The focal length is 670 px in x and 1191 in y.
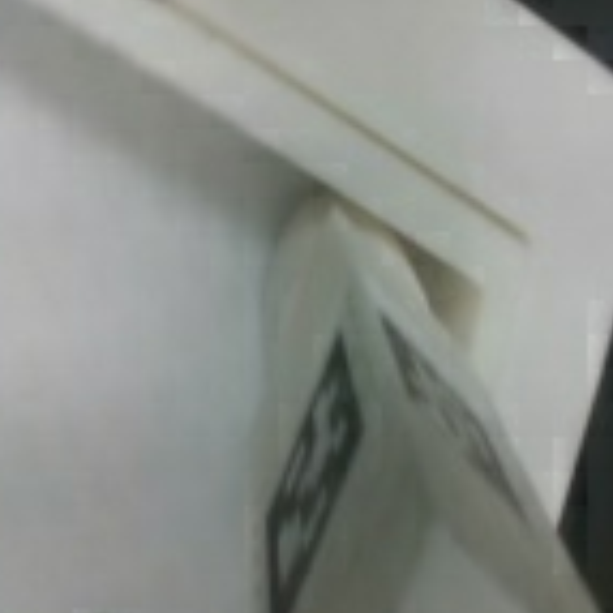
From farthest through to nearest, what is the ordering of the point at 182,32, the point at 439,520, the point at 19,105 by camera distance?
the point at 19,105 → the point at 182,32 → the point at 439,520

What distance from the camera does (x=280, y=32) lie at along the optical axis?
114mm

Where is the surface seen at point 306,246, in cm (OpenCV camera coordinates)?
(0.0, -0.6, 12.7)

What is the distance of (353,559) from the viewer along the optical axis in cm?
6.7

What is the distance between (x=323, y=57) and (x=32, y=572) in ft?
0.306

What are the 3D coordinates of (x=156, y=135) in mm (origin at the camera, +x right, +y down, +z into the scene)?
(-30, -20, 141)

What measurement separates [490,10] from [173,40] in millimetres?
54

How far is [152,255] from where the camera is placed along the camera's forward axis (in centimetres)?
14.5

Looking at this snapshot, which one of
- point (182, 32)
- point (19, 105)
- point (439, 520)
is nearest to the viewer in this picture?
point (439, 520)

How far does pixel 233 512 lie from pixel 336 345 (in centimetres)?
7.7

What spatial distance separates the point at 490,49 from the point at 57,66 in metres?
0.083

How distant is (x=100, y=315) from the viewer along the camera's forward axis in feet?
0.478

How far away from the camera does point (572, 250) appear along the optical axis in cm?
12.5

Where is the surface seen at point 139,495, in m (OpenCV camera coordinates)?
(-0.037, 0.024, 0.153)

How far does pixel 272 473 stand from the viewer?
0.298 feet

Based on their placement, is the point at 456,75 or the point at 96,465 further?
the point at 96,465

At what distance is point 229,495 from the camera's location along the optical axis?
0.154m

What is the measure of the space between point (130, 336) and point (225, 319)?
0.065 ft

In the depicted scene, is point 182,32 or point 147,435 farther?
point 147,435

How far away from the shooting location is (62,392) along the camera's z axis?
0.148m

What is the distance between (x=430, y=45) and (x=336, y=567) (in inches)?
2.51

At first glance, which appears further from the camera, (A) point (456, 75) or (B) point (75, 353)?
(B) point (75, 353)

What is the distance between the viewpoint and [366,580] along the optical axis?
66 mm
